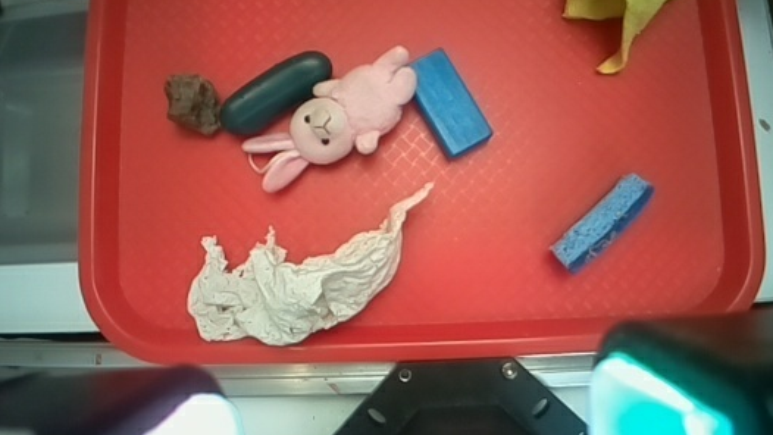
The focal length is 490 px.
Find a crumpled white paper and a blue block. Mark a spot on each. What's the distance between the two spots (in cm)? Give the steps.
Crumpled white paper: pixel (297, 282), depth ≈ 26.8 cm
Blue block: pixel (453, 102), depth ≈ 29.1 cm
Gap across the image ≈ 13.7 cm
Depth gap = 29.1 − 26.8 = 2.3 cm
Distance = √(gap across the image² + depth gap²) = √(13.7² + 2.3²) = 13.9 cm
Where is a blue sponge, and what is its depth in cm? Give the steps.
Pixel: (603, 221)
Edges: (561, 264), (644, 181)
Span in pixels = √((644 − 561)² + (264 − 181)²) = 117 px
Physical span ≈ 6.9 cm
Depth = focal length × physical span ÷ span in pixels = 490 × 6.9 ÷ 117 = 28.9 cm
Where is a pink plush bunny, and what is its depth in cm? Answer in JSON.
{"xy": [337, 118], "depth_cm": 27.8}
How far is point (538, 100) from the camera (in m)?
0.306
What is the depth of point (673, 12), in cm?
31.3
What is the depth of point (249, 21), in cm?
30.3
